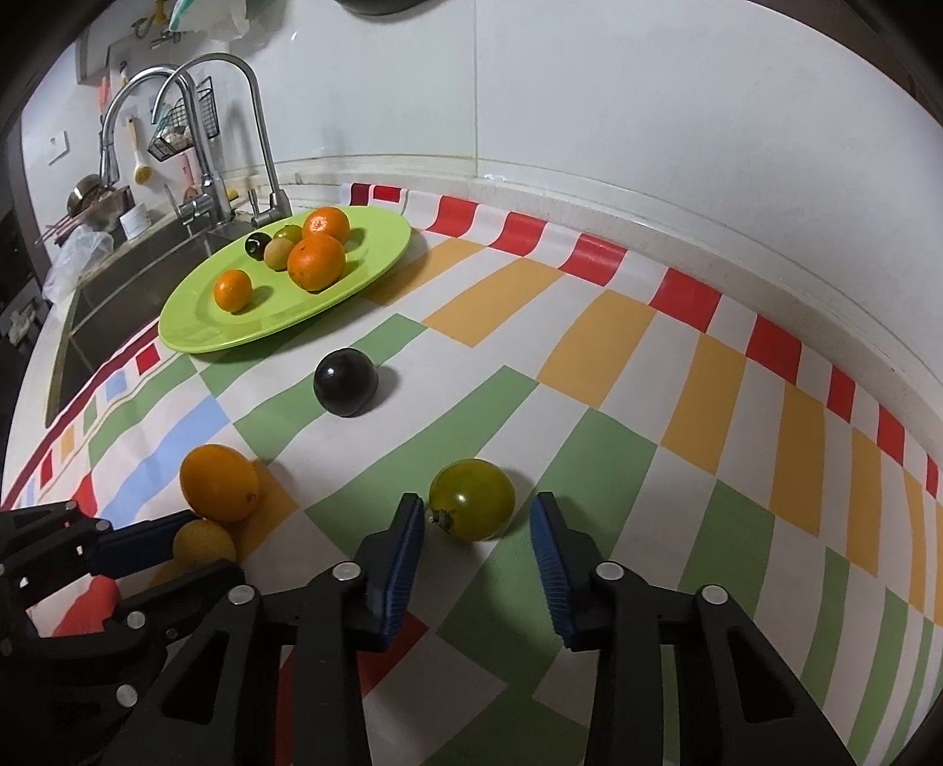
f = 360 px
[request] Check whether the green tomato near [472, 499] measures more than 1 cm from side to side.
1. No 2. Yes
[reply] 2
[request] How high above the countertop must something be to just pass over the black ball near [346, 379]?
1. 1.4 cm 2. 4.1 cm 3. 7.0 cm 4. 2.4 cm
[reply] 4
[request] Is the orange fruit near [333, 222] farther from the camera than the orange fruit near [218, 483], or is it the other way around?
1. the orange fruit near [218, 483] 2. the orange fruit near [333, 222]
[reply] 2
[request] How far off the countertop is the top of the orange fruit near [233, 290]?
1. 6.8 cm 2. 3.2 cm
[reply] 2
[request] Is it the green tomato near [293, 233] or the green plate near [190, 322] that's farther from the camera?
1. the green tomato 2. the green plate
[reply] 1
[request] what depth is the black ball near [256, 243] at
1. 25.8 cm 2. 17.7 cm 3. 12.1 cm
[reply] 1
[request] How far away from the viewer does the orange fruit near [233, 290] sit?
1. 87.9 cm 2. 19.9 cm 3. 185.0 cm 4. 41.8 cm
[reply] 2
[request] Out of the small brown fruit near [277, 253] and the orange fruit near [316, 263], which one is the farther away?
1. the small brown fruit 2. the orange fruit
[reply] 1
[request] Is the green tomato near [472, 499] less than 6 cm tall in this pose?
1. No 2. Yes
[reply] 2
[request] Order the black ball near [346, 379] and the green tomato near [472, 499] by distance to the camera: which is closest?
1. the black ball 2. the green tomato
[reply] 2
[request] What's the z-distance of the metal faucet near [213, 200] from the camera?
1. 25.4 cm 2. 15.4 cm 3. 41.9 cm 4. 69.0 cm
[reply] 3
